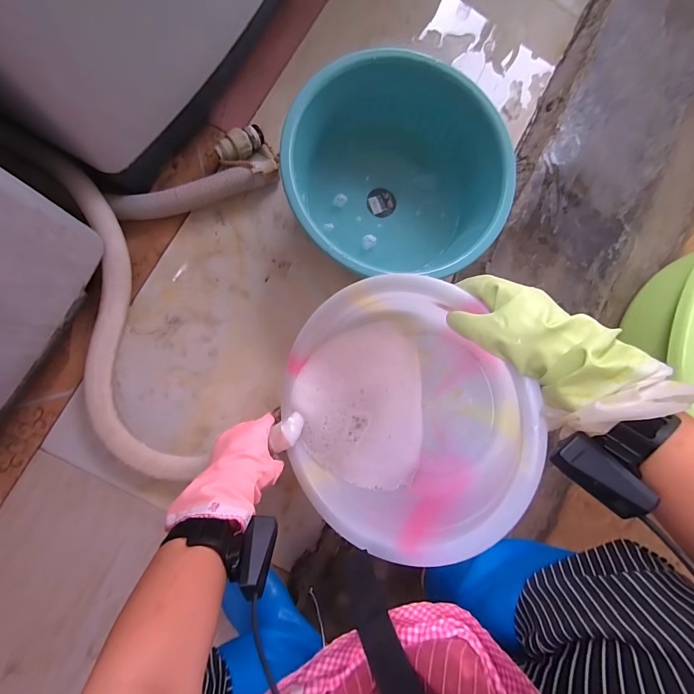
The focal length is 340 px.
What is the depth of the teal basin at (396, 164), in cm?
55.4
